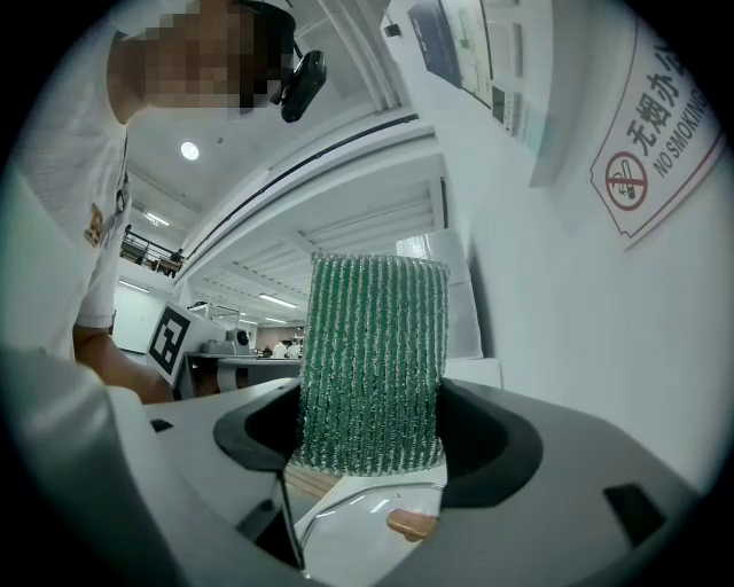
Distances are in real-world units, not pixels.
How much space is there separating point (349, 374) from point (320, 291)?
0.171ft

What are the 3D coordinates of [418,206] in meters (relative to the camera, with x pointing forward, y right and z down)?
(1.923, 0.582, -1.055)

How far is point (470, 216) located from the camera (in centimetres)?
80.1

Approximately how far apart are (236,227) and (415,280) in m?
2.841

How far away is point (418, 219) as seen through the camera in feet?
6.937

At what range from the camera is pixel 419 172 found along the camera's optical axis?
3.960 ft

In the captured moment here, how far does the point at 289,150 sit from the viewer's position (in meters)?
2.844

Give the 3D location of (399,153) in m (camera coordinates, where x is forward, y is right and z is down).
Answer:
(1.173, 0.244, -1.152)

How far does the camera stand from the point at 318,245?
8.775 feet

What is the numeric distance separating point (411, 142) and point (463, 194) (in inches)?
31.56

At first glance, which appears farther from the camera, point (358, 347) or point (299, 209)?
point (299, 209)

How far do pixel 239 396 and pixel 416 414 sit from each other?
0.320ft

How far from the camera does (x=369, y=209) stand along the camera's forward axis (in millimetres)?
1973

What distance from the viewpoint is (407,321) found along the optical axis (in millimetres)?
101

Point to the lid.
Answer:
(356,517)

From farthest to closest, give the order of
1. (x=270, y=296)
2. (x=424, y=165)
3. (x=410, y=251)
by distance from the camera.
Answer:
1. (x=270, y=296)
2. (x=424, y=165)
3. (x=410, y=251)

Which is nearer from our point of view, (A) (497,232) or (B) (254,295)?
(A) (497,232)

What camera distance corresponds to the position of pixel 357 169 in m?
1.299
